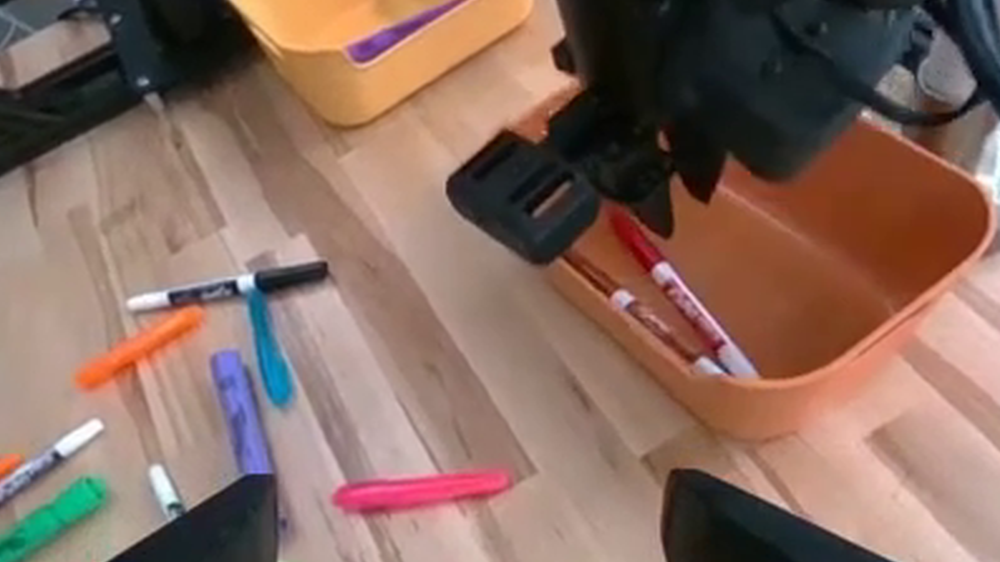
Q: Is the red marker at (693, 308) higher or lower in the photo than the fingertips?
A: Higher
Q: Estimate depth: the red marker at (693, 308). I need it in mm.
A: 426 mm
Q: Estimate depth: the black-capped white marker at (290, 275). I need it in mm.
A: 507 mm
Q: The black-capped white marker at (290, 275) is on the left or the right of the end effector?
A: Left
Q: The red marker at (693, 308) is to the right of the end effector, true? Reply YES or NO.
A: YES
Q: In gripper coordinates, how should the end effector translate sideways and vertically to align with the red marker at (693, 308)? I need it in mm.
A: Right by 139 mm / down by 67 mm
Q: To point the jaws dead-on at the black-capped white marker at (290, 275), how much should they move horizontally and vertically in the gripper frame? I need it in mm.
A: Left by 82 mm / down by 72 mm
